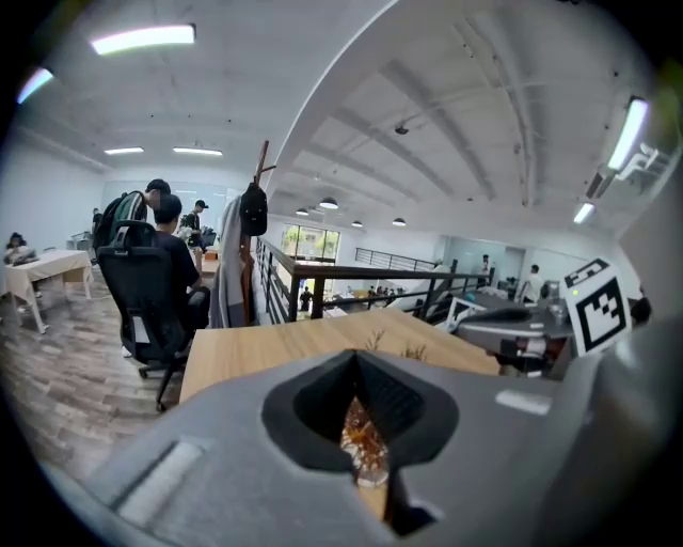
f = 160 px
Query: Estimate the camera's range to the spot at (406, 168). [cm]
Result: 396.7 cm
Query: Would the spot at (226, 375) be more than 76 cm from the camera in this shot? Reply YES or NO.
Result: NO
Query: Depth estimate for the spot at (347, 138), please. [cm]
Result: 307.6 cm
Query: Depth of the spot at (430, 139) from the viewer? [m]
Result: 2.577 m
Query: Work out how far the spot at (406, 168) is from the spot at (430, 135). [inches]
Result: 60.7 in
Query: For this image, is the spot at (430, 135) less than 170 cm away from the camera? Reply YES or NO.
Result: NO
